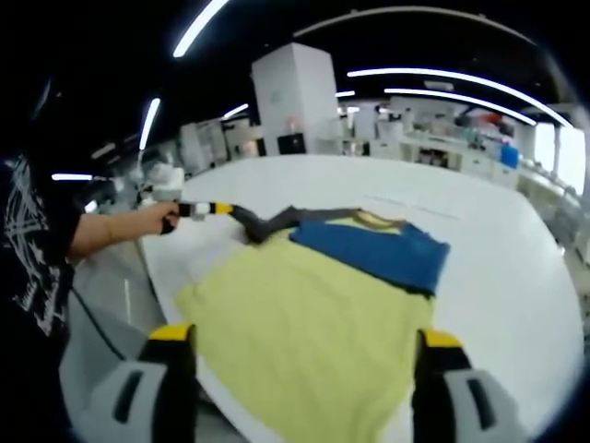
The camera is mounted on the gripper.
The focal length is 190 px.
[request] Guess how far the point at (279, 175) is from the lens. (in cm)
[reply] Around 90.3 centimeters
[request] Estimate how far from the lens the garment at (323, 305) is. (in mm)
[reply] Around 253 millimeters
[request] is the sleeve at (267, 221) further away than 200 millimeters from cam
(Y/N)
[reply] Y
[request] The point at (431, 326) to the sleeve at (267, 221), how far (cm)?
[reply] Around 37.8 centimeters
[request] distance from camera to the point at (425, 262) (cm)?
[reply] Around 27.3 centimeters
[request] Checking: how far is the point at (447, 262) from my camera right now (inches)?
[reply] Around 10.8 inches
